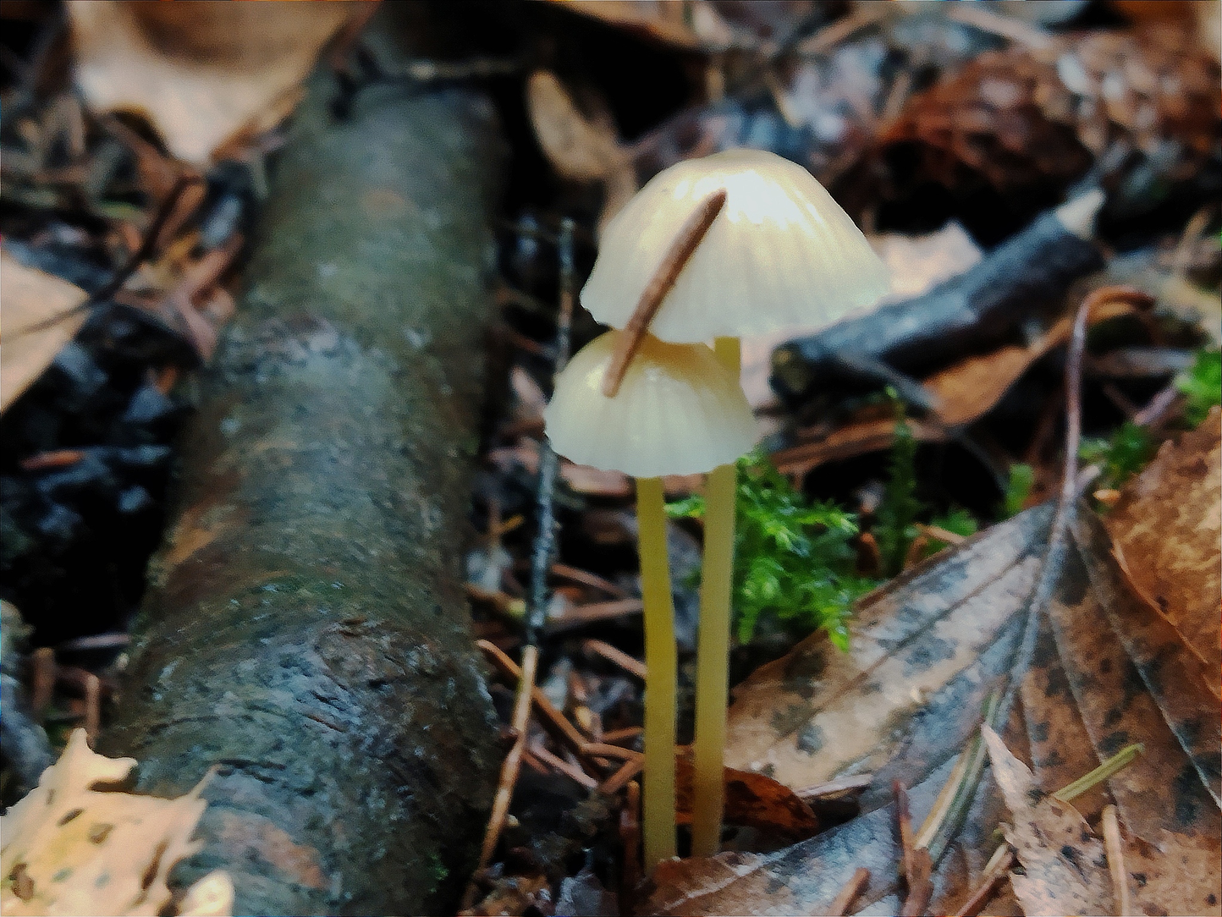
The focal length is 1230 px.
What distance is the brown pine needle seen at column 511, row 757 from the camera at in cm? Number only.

9.6

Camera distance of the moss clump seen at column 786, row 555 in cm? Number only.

10.6

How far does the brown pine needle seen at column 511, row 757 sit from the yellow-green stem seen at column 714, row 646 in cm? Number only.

2.0

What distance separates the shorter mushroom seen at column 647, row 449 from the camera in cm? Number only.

7.8

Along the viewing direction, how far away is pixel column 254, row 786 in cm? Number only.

7.3

